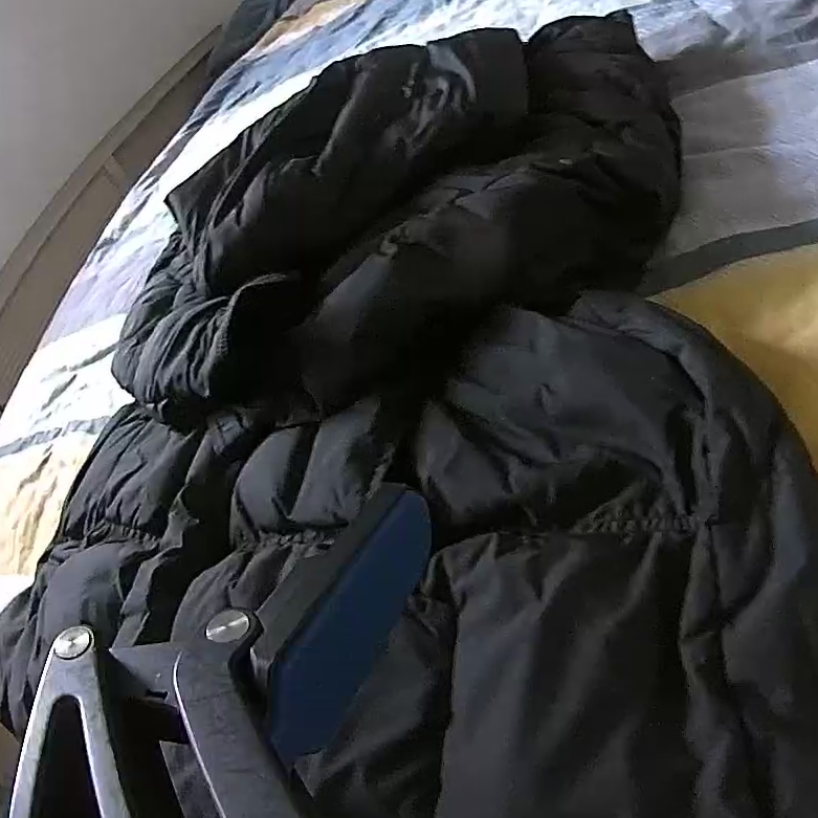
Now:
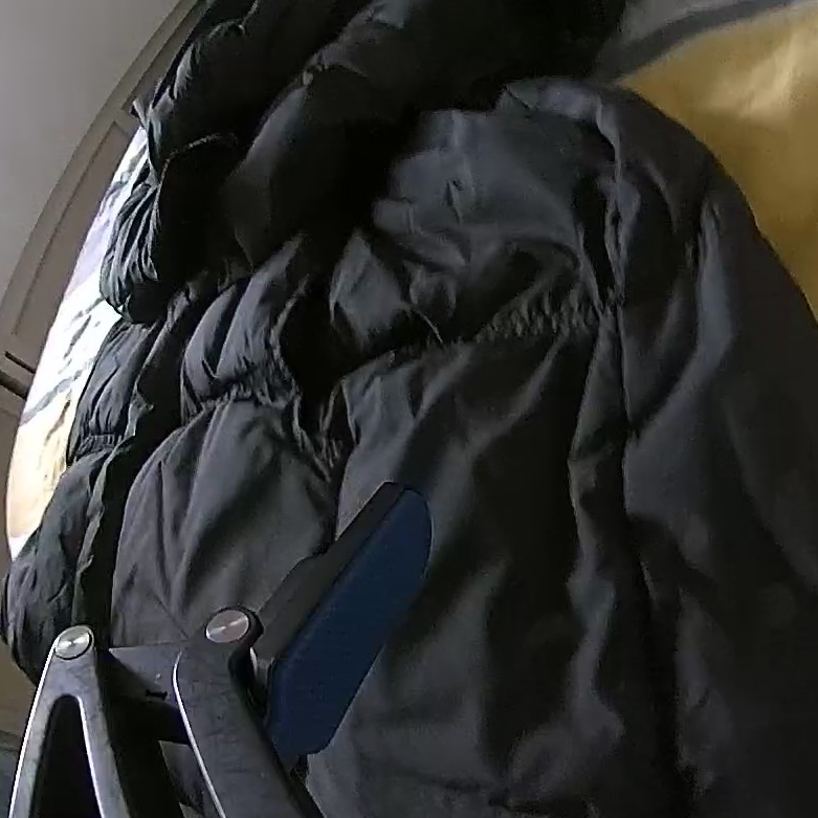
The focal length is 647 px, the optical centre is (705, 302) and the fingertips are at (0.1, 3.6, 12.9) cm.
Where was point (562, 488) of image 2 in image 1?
[674, 657]
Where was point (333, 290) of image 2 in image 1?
[422, 462]
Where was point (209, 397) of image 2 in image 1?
[276, 531]
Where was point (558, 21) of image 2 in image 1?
[622, 231]
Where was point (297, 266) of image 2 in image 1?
[381, 431]
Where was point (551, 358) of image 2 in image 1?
[650, 556]
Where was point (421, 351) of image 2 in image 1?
[519, 534]
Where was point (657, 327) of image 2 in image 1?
[743, 542]
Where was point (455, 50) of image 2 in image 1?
[533, 250]
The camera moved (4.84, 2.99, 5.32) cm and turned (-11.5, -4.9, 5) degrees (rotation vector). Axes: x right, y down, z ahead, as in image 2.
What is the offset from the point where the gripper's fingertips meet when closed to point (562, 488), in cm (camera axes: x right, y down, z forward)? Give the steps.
In image 1: (674, 657)
Lens distortion: noticeable, but triangulation still works here
With the camera's turn undone = (674, 657) rotated by (11.5, 4.9, -5) degrees = (753, 502)
Shift in x = 753 − 562 = 191 px
Pixels from centre = 753 − 705 = 48 px
Depth = (focal length × move right − pixels from centre × move ahead) / shift = (647 × 4.84 − 48 × 5.32) / 191 = (3131.48 − 255.36) / 191 = 2876.12 / 191 = 15.1 cm
Right of the camera ≈ -3.5 cm
Down from the camera ≈ 4.6 cm
Offset = (right, down, depth) − fingertips = (-3.5, 4.6, 15.1) − (0.1, 3.6, 12.9) = (-3.6, 1.0, 2.2) cm
Between the fingers? no
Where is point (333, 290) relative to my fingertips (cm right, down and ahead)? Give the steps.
In image 1: (422, 462)
Lens distortion: too large to triangulate
Estimated depth ≈ 22.0 cm
Right of the camera ≈ -14.4 cm
Down from the camera ≈ -0.4 cm
Offset = (right, down, depth) − fingertips = (-14.4, -0.4, 22.0) − (0.1, 3.6, 12.9) = (-14.5, -4.0, 9.1) cm
Between the fingers? no
